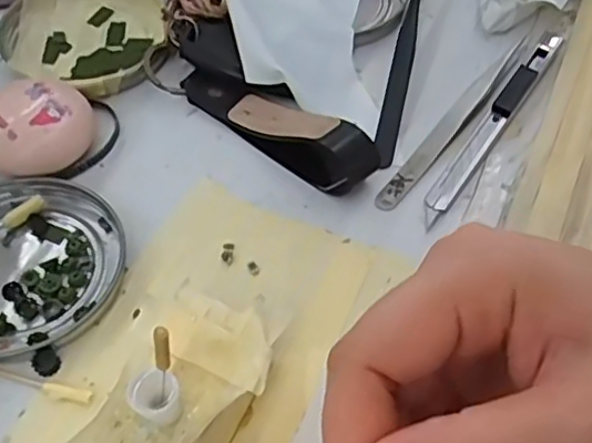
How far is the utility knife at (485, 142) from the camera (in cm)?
31.4
